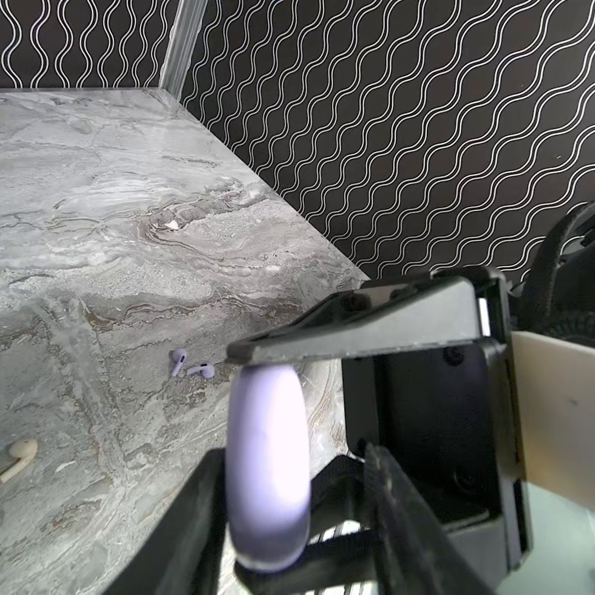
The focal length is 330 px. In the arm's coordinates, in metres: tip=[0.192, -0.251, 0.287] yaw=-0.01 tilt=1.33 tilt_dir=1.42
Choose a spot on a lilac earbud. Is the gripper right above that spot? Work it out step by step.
Lilac earbud: pixel (177, 352)
Going straight down, the gripper lands: below the image
Offset right in the image ~ -0.011 m
Offset up in the image ~ 0.202 m
Image right, in the arm's axes = (cos(yaw), sin(yaw)) = (cos(-0.01), sin(-0.01)) = (1.000, -0.010)
Image up, in the arm's axes = (-sin(yaw), cos(yaw)) = (0.010, 1.000)
Move = offset right * image right + offset up * image up = -0.011 * (1.000, -0.010) + 0.202 * (0.010, 1.000) = (-0.009, 0.202) m
Goal = tip + move = (0.192, -0.251) + (-0.009, 0.202) = (0.183, -0.049) m
Distance to move = sqrt((-0.009)**2 + 0.202**2) = 0.202 m
Lined up (within 0.02 m)? 0.202 >= 0.02, so no
